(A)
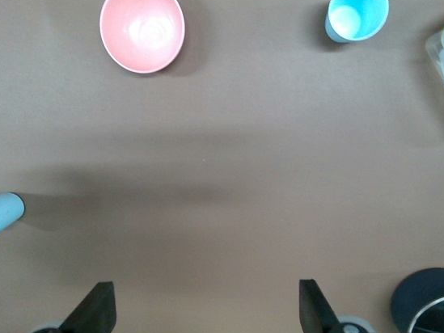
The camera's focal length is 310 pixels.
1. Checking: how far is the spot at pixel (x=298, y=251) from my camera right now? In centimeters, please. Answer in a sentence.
From the viewpoint of this photo, the spot at pixel (x=298, y=251) is 57.7 centimetres away.
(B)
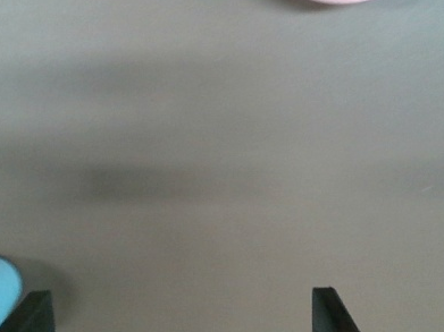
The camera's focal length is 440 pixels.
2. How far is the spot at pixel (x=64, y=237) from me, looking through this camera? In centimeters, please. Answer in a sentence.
Looking through the camera, the spot at pixel (x=64, y=237) is about 40.9 centimetres away.
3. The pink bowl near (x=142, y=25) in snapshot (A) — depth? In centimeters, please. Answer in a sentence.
The camera sees the pink bowl near (x=142, y=25) in snapshot (A) at a depth of 51.4 centimetres.
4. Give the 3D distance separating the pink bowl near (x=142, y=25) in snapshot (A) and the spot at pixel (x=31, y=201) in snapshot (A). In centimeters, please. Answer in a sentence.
The distance from the pink bowl near (x=142, y=25) in snapshot (A) to the spot at pixel (x=31, y=201) in snapshot (A) is 40.6 centimetres.
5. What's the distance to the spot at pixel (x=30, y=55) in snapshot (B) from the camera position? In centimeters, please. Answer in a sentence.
The depth at the spot at pixel (x=30, y=55) in snapshot (B) is 35.9 centimetres.
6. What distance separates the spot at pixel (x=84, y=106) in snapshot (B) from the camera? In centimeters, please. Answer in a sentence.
In camera coordinates, the spot at pixel (x=84, y=106) in snapshot (B) has a depth of 36.9 centimetres.
